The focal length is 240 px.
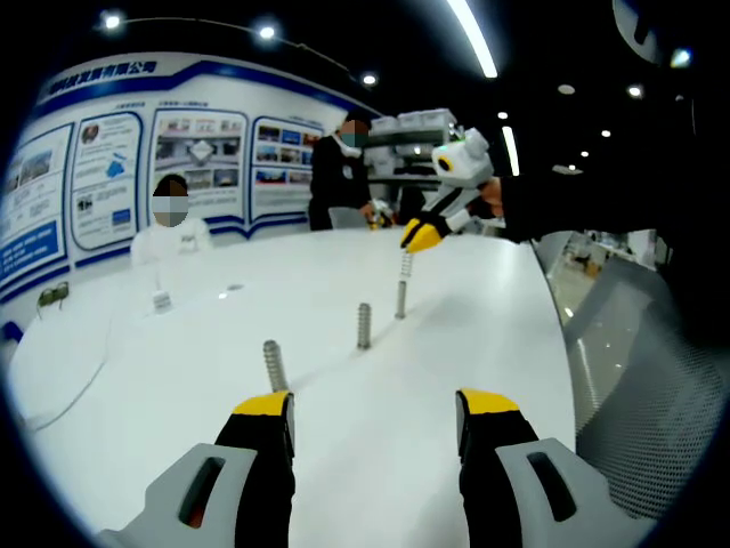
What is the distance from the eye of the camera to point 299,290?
465 mm

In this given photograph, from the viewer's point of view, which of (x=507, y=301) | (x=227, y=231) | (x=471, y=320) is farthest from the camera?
(x=227, y=231)

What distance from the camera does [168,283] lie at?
1.505ft

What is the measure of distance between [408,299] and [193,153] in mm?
2147

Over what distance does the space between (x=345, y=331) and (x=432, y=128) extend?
2571mm

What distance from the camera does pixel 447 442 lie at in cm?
15.4

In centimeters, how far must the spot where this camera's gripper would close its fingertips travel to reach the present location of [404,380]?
12.8

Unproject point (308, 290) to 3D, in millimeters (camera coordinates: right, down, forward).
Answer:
(-122, 21, 466)

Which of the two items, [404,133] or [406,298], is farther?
[404,133]

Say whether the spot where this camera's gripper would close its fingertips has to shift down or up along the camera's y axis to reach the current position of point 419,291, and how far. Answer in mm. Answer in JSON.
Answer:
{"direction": "up", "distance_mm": 35}

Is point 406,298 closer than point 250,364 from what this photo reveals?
No

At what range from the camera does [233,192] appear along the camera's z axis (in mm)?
1873

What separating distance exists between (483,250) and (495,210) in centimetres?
74.7

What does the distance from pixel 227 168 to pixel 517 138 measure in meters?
5.022

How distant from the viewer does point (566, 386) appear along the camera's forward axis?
19.0 centimetres

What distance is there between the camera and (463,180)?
0.983 ft

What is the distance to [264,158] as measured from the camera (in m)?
2.023

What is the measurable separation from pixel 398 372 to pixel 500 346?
0.151m

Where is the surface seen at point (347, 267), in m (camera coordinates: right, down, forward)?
(-0.062, -0.033, 0.642)

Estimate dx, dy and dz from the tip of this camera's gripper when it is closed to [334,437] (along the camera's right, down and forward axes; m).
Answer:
(-0.032, 0.066, 0.045)

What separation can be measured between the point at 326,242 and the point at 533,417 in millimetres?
978

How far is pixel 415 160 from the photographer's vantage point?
13.139 ft

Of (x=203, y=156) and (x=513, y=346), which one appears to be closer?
(x=513, y=346)

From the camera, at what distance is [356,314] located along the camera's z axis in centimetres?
37.7

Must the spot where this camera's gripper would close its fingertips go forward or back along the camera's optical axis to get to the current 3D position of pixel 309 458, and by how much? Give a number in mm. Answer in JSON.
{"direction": "forward", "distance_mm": 24}

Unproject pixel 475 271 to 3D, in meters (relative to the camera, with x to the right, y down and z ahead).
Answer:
(0.302, -0.026, 0.656)

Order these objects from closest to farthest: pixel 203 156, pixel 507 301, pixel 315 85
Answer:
pixel 507 301 < pixel 203 156 < pixel 315 85
